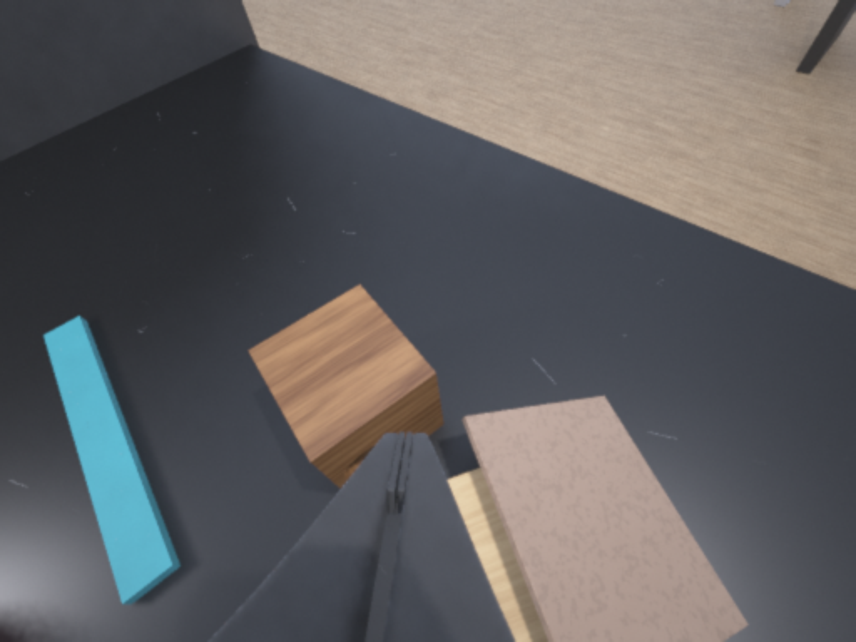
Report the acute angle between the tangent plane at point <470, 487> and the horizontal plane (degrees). 0
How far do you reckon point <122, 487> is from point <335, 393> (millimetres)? 151
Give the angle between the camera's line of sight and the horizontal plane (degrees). 55
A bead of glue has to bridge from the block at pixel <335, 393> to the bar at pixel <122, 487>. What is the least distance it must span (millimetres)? 88
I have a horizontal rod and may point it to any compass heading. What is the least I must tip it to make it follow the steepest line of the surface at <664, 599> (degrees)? 26
